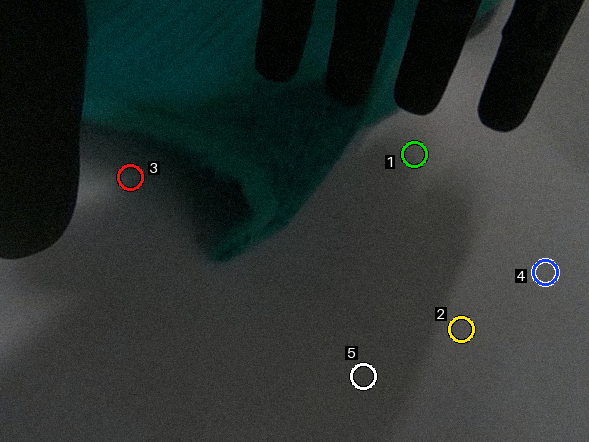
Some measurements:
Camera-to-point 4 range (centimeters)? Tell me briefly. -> The depth is 18.3 cm.
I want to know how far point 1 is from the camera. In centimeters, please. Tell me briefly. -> It's about 19.8 cm away.
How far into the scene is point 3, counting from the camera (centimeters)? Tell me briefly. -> Its depth is about 15.9 cm.
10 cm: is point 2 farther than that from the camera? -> yes
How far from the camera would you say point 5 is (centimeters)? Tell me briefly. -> The camera is 14.5 cm from point 5.
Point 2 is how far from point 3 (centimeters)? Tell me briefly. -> Roughly 10.7 cm.
